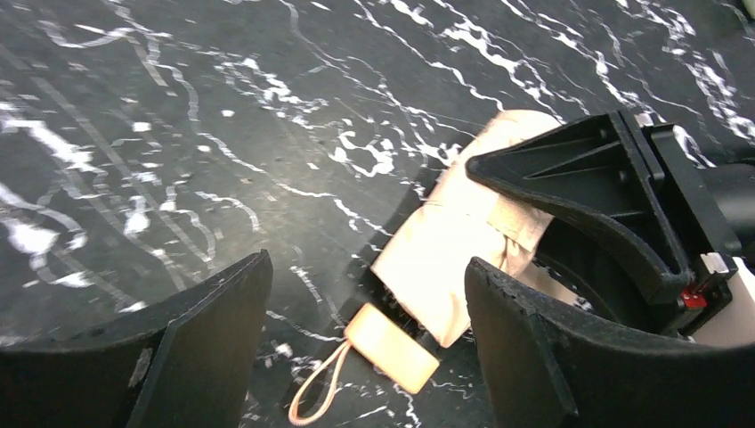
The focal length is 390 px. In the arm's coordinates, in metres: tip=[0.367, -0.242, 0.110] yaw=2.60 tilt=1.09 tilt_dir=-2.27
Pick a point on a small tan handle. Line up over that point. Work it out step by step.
Small tan handle: pixel (393, 346)
Spot straight below the gripper: (322, 274)
Offset right in the picture ≈ 0.036 m
Offset up in the picture ≈ -0.041 m
Picture right, in the arm's axes = (cos(yaw), sin(yaw)) = (cos(2.60), sin(2.60)) = (-0.857, 0.516)
Picture up, in the arm's axes = (-sin(yaw), cos(yaw)) = (-0.516, -0.857)
Move = offset right × picture right + offset up × picture up = 0.036 × (-0.857, 0.516) + (-0.041) × (-0.516, -0.857) = (-0.010, 0.054) m
Target = tip + move = (0.367, -0.242) + (-0.010, 0.054) = (0.357, -0.188) m
Length of the move = √((-0.010)² + 0.054²) = 0.055 m
Lined up before moving (within 0.02 m)? 0.055 ≥ 0.02, so no
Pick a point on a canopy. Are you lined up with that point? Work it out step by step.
Canopy: pixel (446, 259)
Spot straight below the gripper: (322, 274)
Offset right in the picture ≈ 0.059 m
Offset up in the picture ≈ 0.006 m
Picture right, in the arm's axes = (cos(yaw), sin(yaw)) = (cos(2.60), sin(2.60)) = (-0.857, 0.516)
Picture up, in the arm's axes = (-sin(yaw), cos(yaw)) = (-0.516, -0.857)
Move = offset right × picture right + offset up × picture up = 0.059 × (-0.857, 0.516) + 0.006 × (-0.516, -0.857) = (-0.054, 0.025) m
Target = tip + move = (0.367, -0.242) + (-0.054, 0.025) = (0.313, -0.217) m
Length of the move = √((-0.054)² + 0.025²) = 0.060 m
Lined up (within 0.02 m)? 0.060 ≥ 0.02, so no
